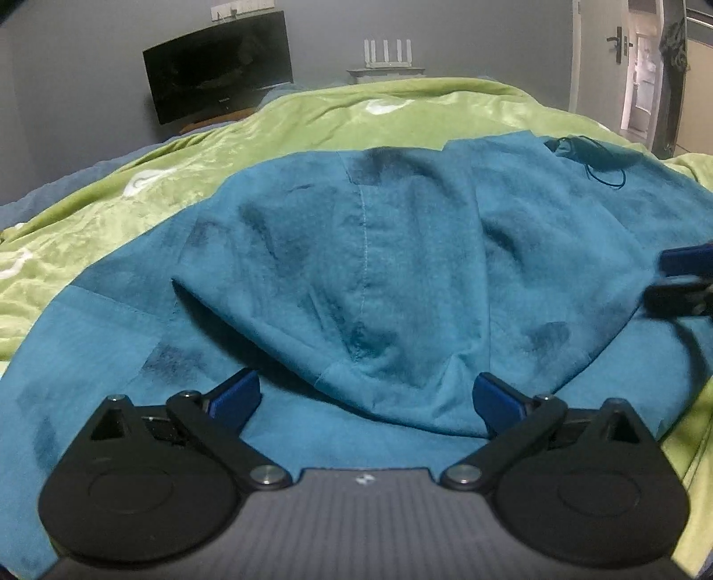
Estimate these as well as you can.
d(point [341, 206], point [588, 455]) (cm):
20.8
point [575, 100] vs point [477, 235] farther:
point [575, 100]
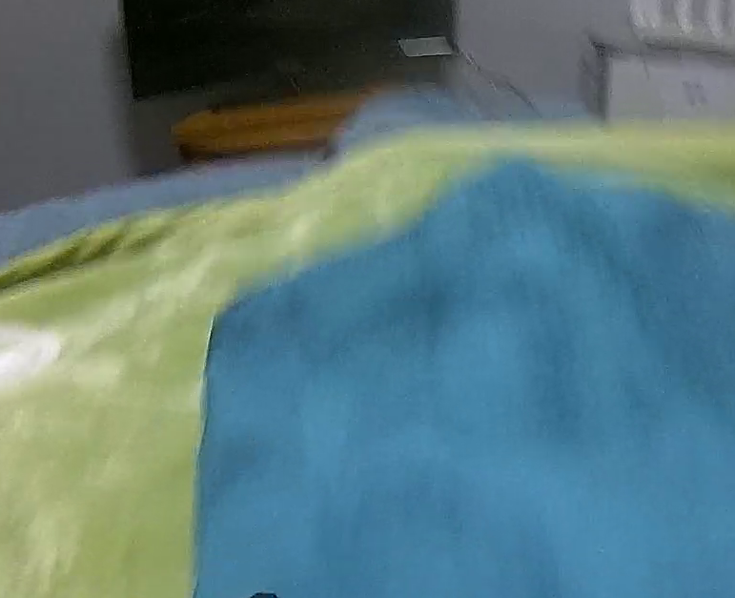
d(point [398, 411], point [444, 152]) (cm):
36.7
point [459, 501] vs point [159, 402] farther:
point [159, 402]
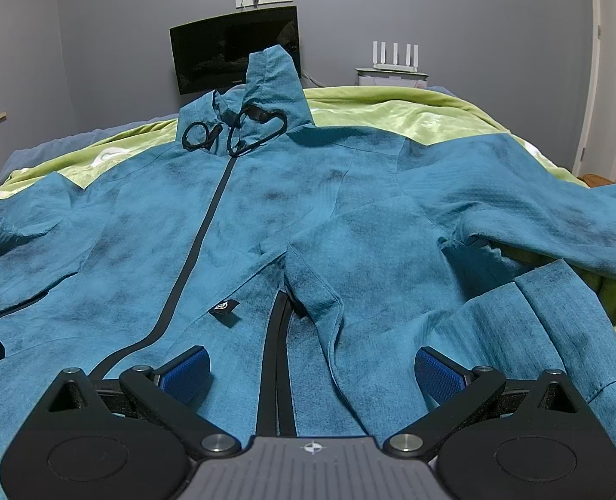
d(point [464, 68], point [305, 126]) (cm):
172.5
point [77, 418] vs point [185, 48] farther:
point [185, 48]
